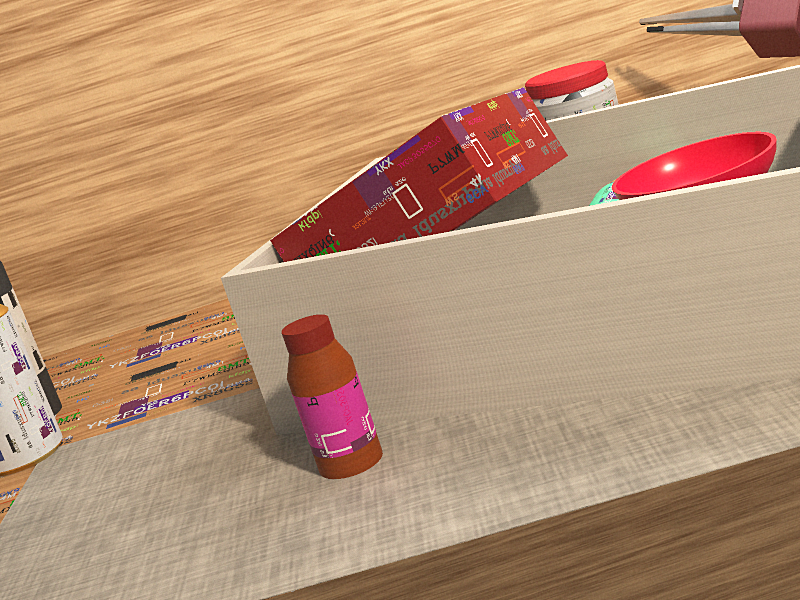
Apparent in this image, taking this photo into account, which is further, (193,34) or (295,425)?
(193,34)

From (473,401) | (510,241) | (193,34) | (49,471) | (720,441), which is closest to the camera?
(720,441)

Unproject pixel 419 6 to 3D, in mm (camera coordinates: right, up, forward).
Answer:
(22, 326, 1209)

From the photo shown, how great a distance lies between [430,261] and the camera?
67.3 cm

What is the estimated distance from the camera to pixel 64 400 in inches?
38.74

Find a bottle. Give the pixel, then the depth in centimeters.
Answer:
[330, 399], 65.3 centimeters

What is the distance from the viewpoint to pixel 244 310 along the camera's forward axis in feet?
2.406

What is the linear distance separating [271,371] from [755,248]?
0.328 metres

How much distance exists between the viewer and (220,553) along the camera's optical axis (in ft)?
2.047

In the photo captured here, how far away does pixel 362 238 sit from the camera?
0.747 meters

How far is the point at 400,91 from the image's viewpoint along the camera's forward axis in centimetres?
123.1

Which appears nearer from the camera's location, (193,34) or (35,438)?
(35,438)

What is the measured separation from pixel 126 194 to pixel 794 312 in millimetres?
818

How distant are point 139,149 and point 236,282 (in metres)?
0.539

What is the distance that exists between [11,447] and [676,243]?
0.524 meters

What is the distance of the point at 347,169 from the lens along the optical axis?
4.090 ft

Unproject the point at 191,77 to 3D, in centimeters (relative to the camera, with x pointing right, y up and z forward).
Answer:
(-22.9, 24.5, 119.6)

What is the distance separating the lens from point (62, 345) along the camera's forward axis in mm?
1258
